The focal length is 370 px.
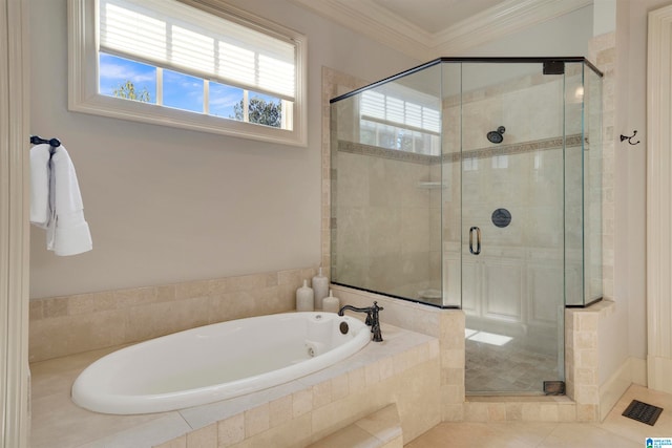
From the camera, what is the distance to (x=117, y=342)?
6.48ft

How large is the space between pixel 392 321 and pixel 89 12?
7.79 feet

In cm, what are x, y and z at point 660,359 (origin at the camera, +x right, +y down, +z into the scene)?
(223, 93, 252)

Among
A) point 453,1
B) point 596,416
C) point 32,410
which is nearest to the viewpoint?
point 32,410

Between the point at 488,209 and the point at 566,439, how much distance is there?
1.51 m

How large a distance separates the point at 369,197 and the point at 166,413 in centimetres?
204

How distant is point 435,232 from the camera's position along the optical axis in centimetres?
254

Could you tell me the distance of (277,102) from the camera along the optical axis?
2652 millimetres

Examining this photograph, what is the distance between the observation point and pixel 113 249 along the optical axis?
1.97m

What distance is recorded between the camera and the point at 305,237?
9.16 feet

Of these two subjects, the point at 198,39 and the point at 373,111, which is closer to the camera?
the point at 198,39

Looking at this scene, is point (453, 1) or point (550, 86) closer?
point (550, 86)

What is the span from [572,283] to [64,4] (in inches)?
125

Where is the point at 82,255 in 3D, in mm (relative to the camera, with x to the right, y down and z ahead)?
(-1294, 161, 1877)

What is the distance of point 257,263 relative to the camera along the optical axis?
2543 mm

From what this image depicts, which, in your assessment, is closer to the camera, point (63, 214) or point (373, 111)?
point (63, 214)

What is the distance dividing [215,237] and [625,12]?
3149mm

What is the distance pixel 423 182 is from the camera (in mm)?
2656

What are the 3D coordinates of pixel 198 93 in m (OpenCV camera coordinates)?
(-0.84, -0.80, 2.26)

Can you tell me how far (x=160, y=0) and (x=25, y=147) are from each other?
1.73 m

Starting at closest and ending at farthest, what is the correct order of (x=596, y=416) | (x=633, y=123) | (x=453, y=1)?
(x=596, y=416), (x=633, y=123), (x=453, y=1)

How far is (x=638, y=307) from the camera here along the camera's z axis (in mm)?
2607

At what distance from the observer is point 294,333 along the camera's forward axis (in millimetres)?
2365
